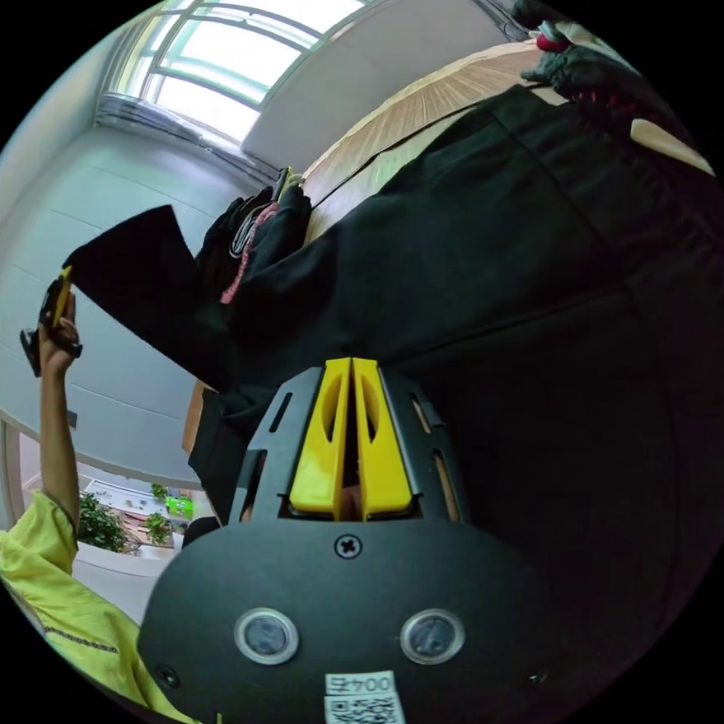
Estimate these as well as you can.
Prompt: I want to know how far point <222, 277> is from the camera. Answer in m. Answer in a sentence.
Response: Point <222, 277> lies at roughly 0.756 metres from the camera.

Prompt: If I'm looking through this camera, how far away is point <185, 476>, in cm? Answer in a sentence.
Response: From the lens, point <185, 476> is about 118.9 centimetres away.

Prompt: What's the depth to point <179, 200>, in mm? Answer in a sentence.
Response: Along the camera's viewing axis, point <179, 200> is 1404 millimetres out.

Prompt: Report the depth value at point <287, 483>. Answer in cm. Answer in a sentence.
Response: Seen from the camera, point <287, 483> lies at a depth of 6.1 centimetres.

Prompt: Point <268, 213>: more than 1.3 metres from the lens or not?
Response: Nope.

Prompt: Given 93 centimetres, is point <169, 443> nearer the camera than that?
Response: Nope.

